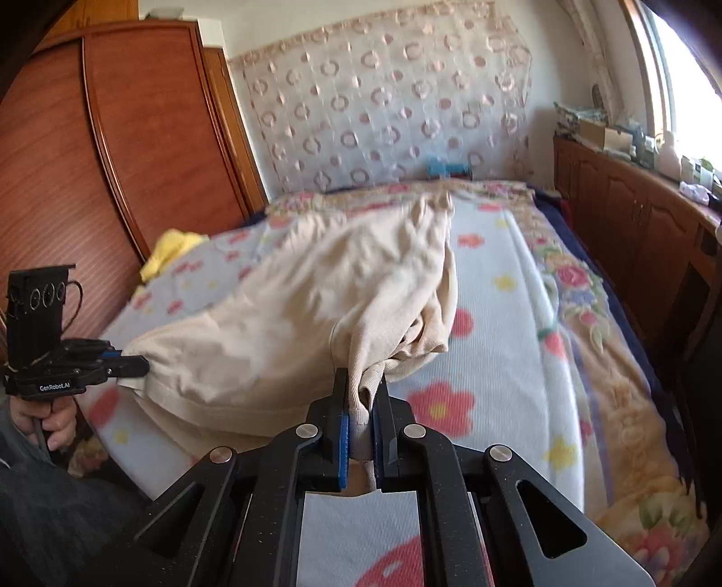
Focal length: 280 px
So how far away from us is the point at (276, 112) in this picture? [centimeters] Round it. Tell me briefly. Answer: The depth of the point at (276, 112) is 178 centimetres.
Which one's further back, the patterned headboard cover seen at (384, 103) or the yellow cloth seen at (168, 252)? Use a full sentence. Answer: Between the patterned headboard cover seen at (384, 103) and the yellow cloth seen at (168, 252), the one lying at greater depth is the patterned headboard cover.
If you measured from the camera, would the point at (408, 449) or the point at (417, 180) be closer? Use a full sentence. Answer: Looking at the point at (408, 449) and the point at (417, 180), the camera sits closer to the point at (408, 449).
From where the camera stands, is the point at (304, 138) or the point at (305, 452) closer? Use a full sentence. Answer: In this photo, of the point at (304, 138) and the point at (305, 452), the one closer to the camera is the point at (305, 452).
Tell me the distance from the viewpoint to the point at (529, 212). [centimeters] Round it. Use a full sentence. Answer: The point at (529, 212) lies at roughly 93 centimetres from the camera.
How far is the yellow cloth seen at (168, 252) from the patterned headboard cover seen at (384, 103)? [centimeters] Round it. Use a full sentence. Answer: distance from the yellow cloth seen at (168, 252) to the patterned headboard cover seen at (384, 103) is roughly 175 centimetres
